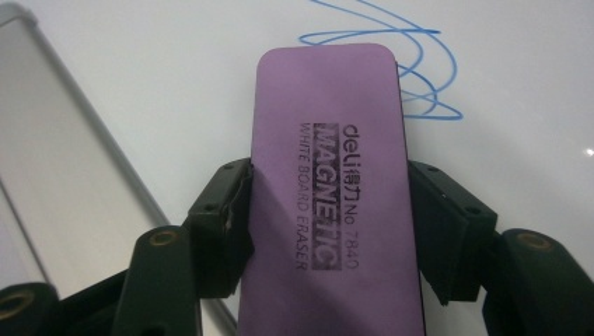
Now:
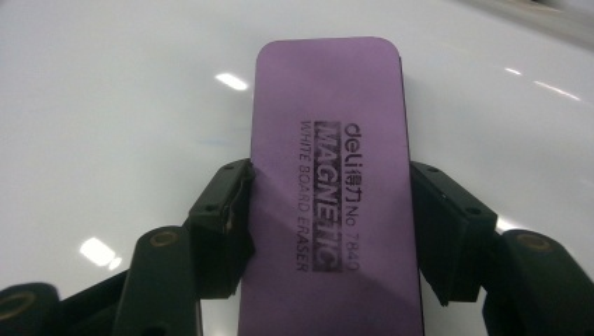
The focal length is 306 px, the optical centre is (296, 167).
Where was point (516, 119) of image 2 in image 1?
[558, 38]
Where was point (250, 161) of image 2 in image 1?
on the gripper
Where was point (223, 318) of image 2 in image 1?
hidden
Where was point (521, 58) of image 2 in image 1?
out of view
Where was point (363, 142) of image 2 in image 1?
moved
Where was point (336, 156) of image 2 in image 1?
moved
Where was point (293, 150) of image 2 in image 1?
moved
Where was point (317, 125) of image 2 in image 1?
moved
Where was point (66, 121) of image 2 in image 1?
out of view
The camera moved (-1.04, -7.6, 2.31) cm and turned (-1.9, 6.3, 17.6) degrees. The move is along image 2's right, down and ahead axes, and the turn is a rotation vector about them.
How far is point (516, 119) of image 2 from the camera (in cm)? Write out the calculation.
In image 1: (558, 38)
Lens distortion: small
Without the rotation = (558, 38) rotated by (1.9, -6.3, -17.6) degrees = (461, -28)
Disparity in y = -28 − 119 = -147 px
Pixels from centre = -28 − 167 = -195 px
Depth = (focal length × move down − pixels from centre × move ahead) / disparity = (306 × (-7.6) − (-195) × 2.31) / (-147) = (-2325.6 − (-450.45)) / (-147) = -1875.15 / (-147) = 12.8 cm
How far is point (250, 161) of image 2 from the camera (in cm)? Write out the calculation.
In image 1: it moves with the camera, so can't triangulate
Depth ≈ 9.0 cm
